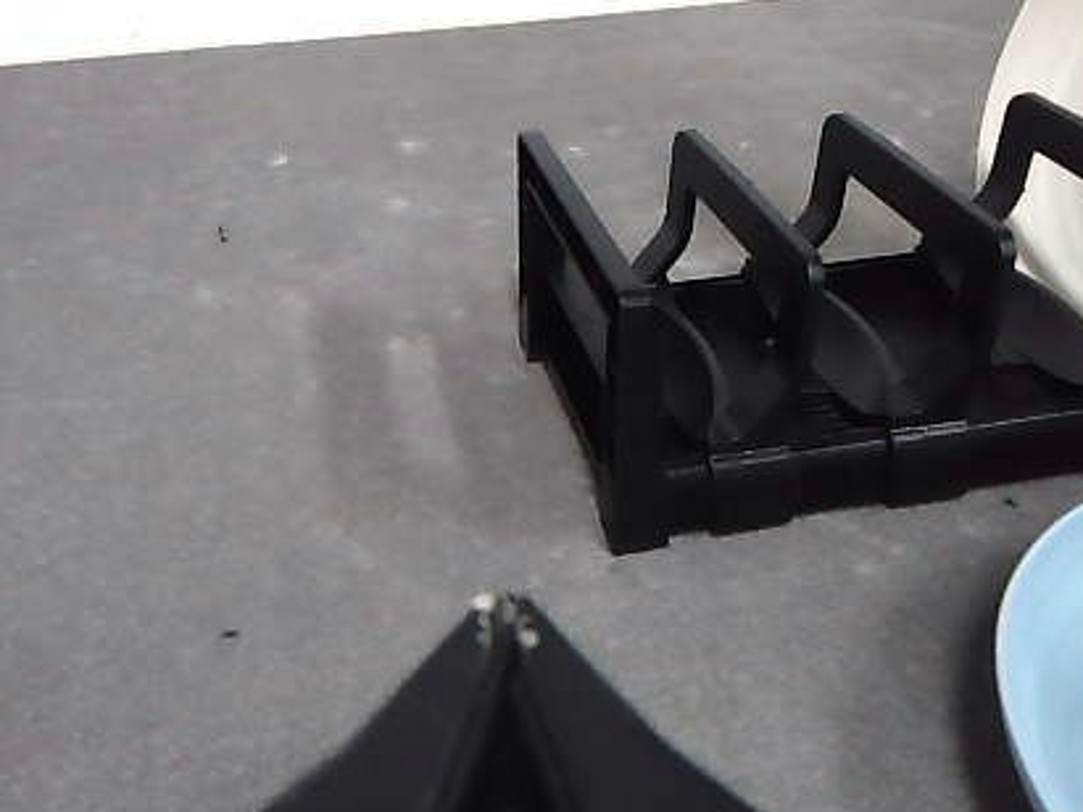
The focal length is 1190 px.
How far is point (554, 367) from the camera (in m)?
0.402
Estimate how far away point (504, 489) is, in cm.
35.2
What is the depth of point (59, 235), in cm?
50.9
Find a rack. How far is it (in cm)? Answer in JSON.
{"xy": [768, 394], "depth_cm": 32.7}
